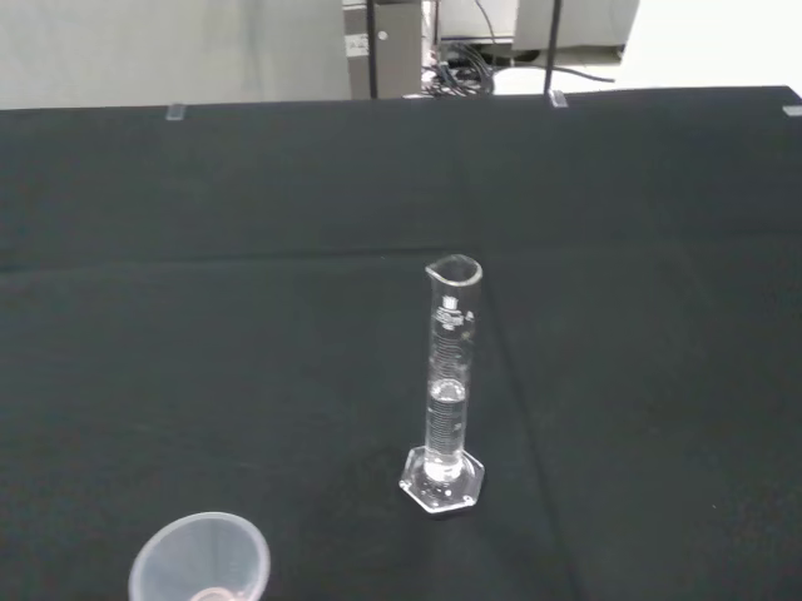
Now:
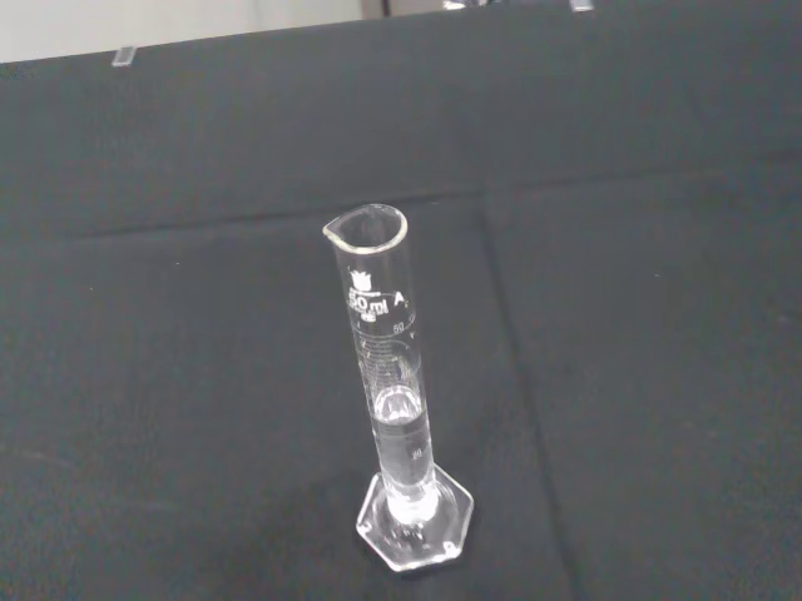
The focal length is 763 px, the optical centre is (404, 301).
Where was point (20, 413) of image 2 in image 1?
[130, 393]
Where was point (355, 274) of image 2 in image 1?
[446, 298]
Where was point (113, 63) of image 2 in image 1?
[167, 117]
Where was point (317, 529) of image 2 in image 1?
[371, 484]
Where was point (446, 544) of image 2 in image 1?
[465, 496]
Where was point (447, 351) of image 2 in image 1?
hidden
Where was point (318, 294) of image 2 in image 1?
[358, 318]
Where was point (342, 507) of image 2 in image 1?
[387, 470]
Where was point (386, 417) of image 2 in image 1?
[442, 398]
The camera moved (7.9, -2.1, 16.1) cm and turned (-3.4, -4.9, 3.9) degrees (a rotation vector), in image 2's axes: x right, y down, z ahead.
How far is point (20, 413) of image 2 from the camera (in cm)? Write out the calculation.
Same point in image 1: (130, 393)
Lens distortion: small
Corrected for the turn = (130, 393) rotated by (3.4, 4.9, -3.9) degrees = (208, 361)
Shift in x = 208 - 20 = 188 px
Pixels from centre = 208 - 404 = -196 px
Depth = (focal length × move right - pixels from centre × move ahead) / shift = (763 × 7.9 - (-196) × 16.1) / 188 = (6027.7 - (-3155.6)) / 188 = 9183.3 / 188 = 48.8 cm
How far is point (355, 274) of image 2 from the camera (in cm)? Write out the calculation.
Same point in image 1: (446, 298)
Lens distortion: small
Corrected for the turn = (446, 298) rotated by (3.4, 4.9, -3.9) degrees = (510, 247)
Shift in x = 510 - 355 = 155 px
Pixels from centre = 510 - 404 = 106 px
Depth = (focal length × move right - pixels from centre × move ahead) / shift = (763 × 7.9 - 106 × 16.1) / 155 = (6027.7 - 1706.6) / 155 = 4321.1 / 155 = 27.9 cm
